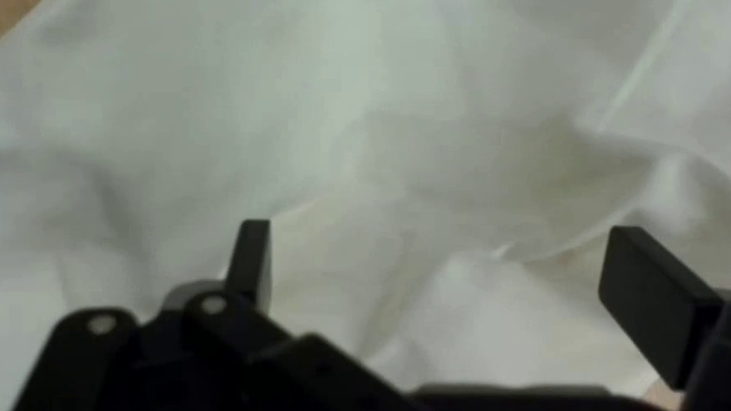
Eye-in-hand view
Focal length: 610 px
In the depth comparison of the spot at pixel 727,338 and the spot at pixel 399,360, the closer one is the spot at pixel 727,338.
Looking through the camera, the spot at pixel 500,116 is about 24.6 cm away.
Between the spot at pixel 500,116 and the spot at pixel 581,266, the distance is 6.5 cm.
The spot at pixel 256,207 lies at roughly 22.3 cm from the camera.
The direct distance between the spot at pixel 727,338 and the spot at pixel 450,41 works out to 16.4 cm.
Along the camera's viewing axis, the spot at pixel 581,266 is 23.5 cm out.
